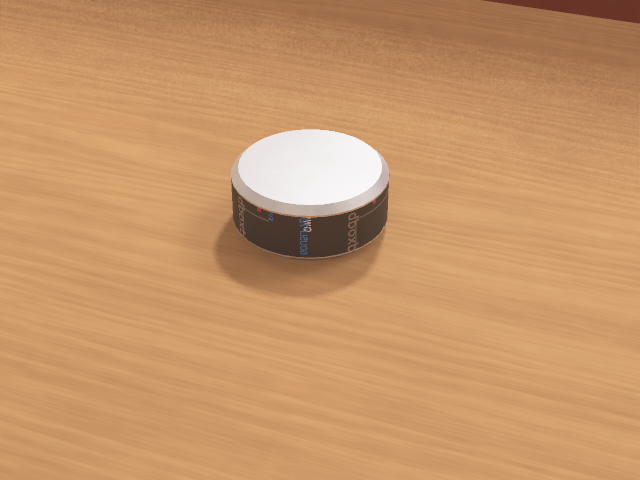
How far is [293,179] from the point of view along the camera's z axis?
1.944 feet

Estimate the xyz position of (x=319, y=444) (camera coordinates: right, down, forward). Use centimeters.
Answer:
(0.0, 8.8, 48.5)

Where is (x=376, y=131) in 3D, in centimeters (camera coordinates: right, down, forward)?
(3.5, -6.8, 70.4)

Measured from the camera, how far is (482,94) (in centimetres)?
74.4

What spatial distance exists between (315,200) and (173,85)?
0.715 ft

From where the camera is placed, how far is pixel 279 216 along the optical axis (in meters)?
0.57

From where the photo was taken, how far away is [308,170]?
0.60m

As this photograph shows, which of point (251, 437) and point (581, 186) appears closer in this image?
point (251, 437)

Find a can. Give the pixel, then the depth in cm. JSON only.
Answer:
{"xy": [310, 194], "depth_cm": 58.1}

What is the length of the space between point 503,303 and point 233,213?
15.3 centimetres

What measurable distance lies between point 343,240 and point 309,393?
0.10 m

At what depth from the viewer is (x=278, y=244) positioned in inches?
23.07

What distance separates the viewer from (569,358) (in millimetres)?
530

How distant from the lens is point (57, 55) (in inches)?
31.10

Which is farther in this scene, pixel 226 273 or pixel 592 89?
pixel 592 89

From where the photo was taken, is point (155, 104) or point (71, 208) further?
point (155, 104)

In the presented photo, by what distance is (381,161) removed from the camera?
608 mm

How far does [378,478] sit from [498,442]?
0.185 feet
